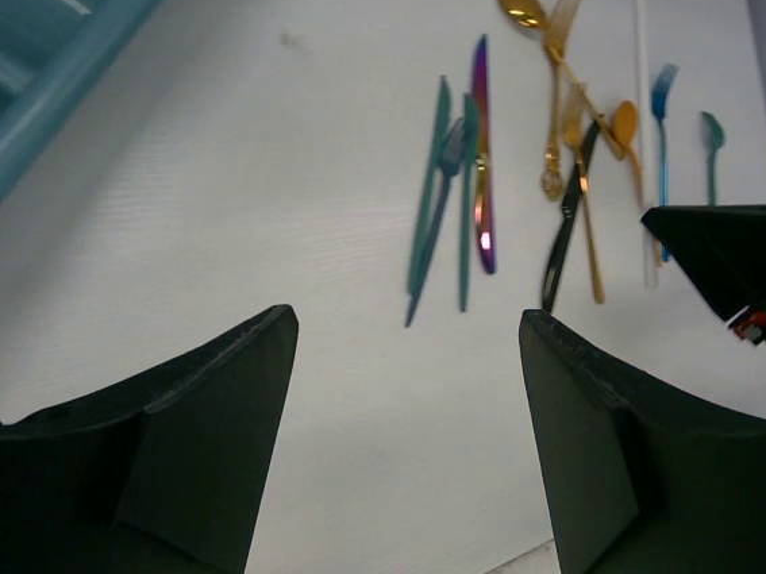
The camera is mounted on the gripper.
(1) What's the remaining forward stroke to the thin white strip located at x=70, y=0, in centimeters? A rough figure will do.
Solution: Approx. 23 cm.
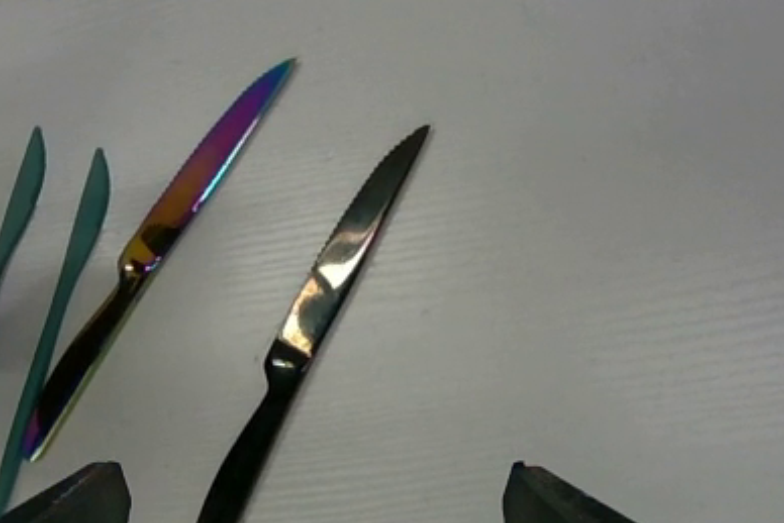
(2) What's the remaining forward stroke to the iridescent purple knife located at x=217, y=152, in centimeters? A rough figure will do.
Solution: Approx. 22 cm.
